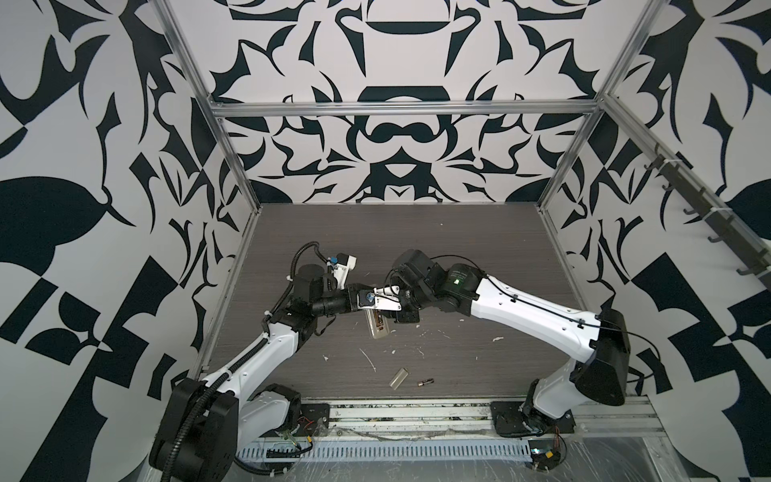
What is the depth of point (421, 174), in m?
1.166
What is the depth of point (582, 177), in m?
1.040
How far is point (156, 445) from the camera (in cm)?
41.0
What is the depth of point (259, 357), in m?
0.507
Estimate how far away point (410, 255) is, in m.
0.561
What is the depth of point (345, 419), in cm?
76.7
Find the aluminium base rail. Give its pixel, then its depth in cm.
(373, 418), 76.5 cm
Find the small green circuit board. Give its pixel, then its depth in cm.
(544, 454), 71.4 cm
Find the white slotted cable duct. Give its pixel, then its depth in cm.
(276, 448), 73.8 cm
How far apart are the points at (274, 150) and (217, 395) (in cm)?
84.8
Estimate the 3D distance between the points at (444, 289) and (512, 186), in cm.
84.8
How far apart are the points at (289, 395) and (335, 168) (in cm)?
76.5
